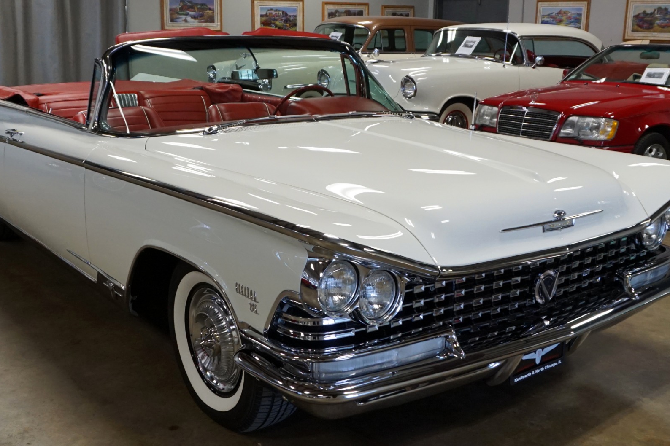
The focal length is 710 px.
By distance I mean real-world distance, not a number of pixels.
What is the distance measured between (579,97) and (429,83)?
1623 millimetres

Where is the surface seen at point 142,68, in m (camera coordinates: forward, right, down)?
(3.31, -0.90, -0.72)

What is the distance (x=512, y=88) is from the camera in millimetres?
7591

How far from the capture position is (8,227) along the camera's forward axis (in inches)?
167

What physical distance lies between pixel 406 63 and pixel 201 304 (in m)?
5.37

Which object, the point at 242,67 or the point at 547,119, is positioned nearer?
the point at 242,67

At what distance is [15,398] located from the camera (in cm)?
255

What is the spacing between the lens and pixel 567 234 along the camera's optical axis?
7.07 feet

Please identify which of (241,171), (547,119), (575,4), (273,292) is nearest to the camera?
(273,292)

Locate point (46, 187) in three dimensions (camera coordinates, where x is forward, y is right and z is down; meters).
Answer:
(3.02, -1.24, -0.15)

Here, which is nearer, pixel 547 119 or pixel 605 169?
pixel 605 169

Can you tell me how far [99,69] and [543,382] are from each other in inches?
85.3

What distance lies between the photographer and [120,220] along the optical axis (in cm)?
251

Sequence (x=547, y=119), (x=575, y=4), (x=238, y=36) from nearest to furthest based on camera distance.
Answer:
(x=238, y=36) < (x=547, y=119) < (x=575, y=4)

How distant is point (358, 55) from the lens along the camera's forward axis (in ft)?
11.5

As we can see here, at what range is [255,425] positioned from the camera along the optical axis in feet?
7.44

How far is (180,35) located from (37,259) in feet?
6.13

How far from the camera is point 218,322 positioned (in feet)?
7.48

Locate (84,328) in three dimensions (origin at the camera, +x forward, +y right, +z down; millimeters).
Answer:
(3197, -1139, 480)

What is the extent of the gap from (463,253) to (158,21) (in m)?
9.84

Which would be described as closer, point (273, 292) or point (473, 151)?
point (273, 292)

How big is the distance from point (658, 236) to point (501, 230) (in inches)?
36.2

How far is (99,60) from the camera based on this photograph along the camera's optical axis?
9.51 ft
